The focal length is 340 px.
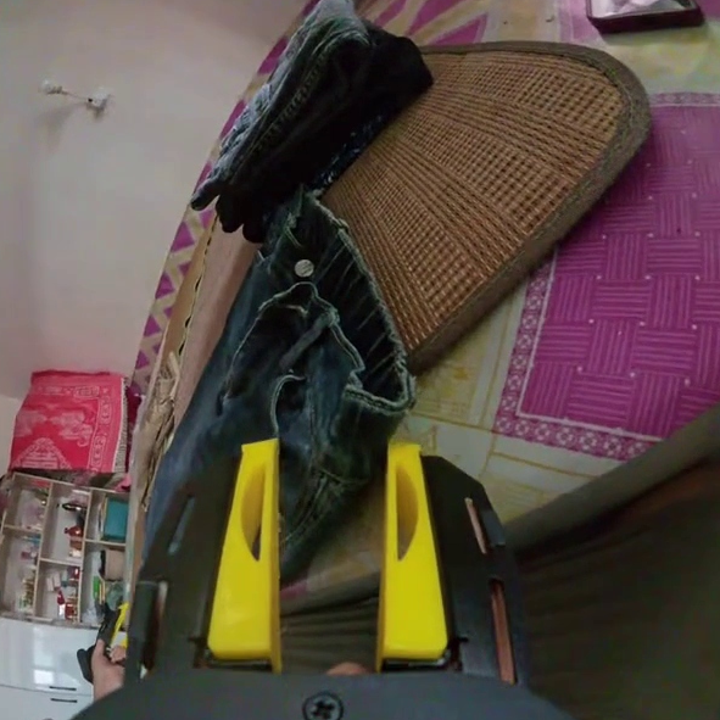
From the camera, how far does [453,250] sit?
224mm

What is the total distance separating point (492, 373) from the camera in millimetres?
182

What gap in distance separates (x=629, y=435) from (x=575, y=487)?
33 mm

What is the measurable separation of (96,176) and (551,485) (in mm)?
2708

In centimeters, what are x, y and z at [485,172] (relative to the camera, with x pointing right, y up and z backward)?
(8.6, 13.3, -22.1)

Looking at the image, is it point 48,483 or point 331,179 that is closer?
point 331,179

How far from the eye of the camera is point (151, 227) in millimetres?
2113

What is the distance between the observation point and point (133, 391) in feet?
10.350

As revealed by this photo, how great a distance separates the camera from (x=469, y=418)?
18.4 cm

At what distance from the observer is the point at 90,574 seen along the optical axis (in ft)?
7.030

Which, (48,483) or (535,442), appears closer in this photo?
(535,442)

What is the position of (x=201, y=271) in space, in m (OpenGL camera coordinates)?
(-0.725, 0.444, -1.531)

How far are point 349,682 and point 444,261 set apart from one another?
230mm

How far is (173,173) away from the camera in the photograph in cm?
190.1

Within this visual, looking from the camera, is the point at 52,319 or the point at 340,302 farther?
the point at 52,319

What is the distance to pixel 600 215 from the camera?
0.156 metres

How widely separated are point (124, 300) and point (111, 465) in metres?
1.479

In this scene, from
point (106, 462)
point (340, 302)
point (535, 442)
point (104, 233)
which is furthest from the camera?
point (106, 462)

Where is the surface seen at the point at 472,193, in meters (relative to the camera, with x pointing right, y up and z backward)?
(0.076, 0.117, -0.225)

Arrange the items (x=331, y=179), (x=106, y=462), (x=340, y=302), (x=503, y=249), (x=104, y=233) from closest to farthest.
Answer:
1. (x=503, y=249)
2. (x=340, y=302)
3. (x=331, y=179)
4. (x=104, y=233)
5. (x=106, y=462)

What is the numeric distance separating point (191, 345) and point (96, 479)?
2641 mm

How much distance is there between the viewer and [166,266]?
2.354 metres

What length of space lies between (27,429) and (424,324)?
3.728m
